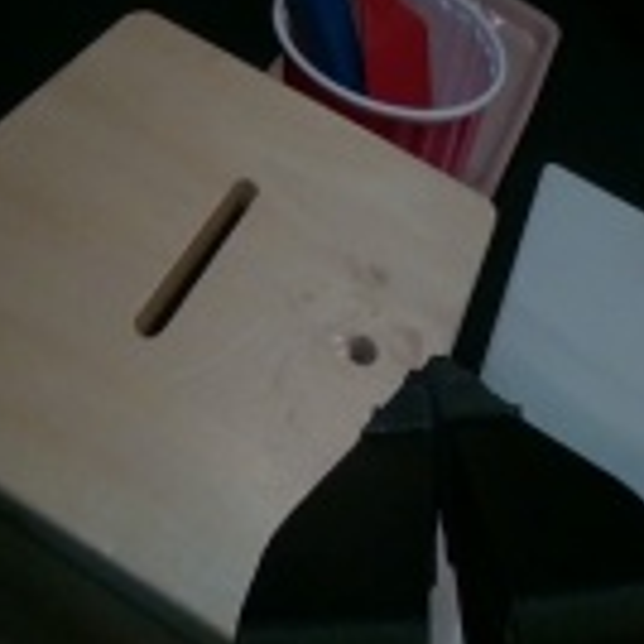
Q: Give the 3D distance separating the surface at (x=141, y=468) and the wooden box at pixel (x=136, y=266).
A) 2 in
B) 1 in
A: A
Q: Give the 3D distance separating the surface at (x=21, y=425) and the surface at (x=588, y=141).
A) 8 in
B) 11 in
C) 16 in
A: C
Q: Give the 3D distance separating the surface at (x=430, y=319) and the surface at (x=218, y=478).
A) 5 in
B) 3 in
C) 9 in
A: B
Q: I'm checking: the wooden box at pixel (x=136, y=266) further than 5 in from the camera?
A) Yes
B) No
A: A
Q: Which one's further back, the surface at (x=588, y=141) or the surface at (x=141, y=468)?
A) the surface at (x=141, y=468)
B) the surface at (x=588, y=141)
A: B
Q: Let me know the depth of the surface at (x=21, y=425).
A) 7 in
B) 3 in
A: A
Q: Estimate the distance between the camera and the surface at (x=79, y=622).
A) 30 in
B) 16 in
C) 5 in
D) 8 in
A: D
Q: Distance of the surface at (x=430, y=319) from camera < 3.9 in?
A) No
B) Yes
A: A
